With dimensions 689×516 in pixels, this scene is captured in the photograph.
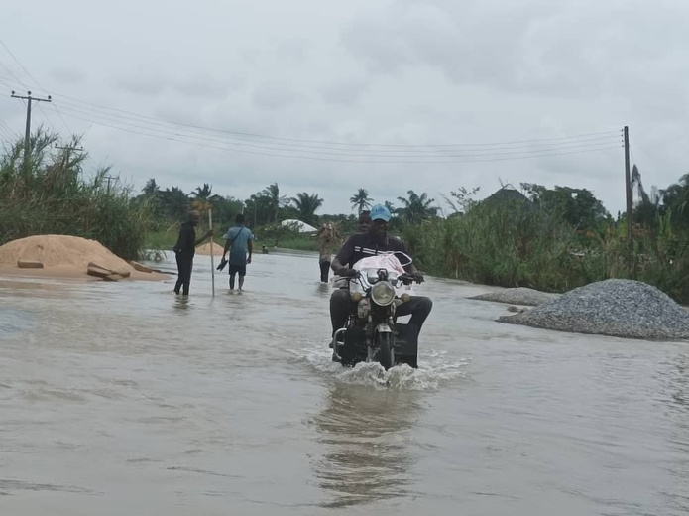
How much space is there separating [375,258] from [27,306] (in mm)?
6090

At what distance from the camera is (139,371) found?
7113 mm

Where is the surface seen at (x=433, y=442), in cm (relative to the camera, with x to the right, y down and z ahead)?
(53, 109, 525)

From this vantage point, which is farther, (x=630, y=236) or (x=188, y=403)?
(x=630, y=236)

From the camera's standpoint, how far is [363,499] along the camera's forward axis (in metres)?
3.90

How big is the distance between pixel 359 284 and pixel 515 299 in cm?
1331

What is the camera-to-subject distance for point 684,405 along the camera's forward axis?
7277mm

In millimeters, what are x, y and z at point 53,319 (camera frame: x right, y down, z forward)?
(-3436, 719, 10477)

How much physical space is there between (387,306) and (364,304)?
8.7 inches

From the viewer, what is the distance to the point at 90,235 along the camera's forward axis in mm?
26062

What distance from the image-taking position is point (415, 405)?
6477 mm

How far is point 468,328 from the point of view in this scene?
517 inches

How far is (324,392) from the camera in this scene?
271 inches

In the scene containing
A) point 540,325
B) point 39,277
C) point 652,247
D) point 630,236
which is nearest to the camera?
point 540,325

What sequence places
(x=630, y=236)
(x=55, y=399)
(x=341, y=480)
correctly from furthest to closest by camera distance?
(x=630, y=236) → (x=55, y=399) → (x=341, y=480)

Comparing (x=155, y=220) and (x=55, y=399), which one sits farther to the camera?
(x=155, y=220)

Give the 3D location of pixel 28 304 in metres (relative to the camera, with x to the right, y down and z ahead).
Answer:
(-4.30, 0.63, 12.09)

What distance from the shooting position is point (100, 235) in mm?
26828

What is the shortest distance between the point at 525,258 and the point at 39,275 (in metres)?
15.1

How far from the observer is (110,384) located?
6406 millimetres

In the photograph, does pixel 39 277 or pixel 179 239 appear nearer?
pixel 179 239

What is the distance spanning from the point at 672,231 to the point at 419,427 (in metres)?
19.5

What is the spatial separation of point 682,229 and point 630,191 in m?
12.0
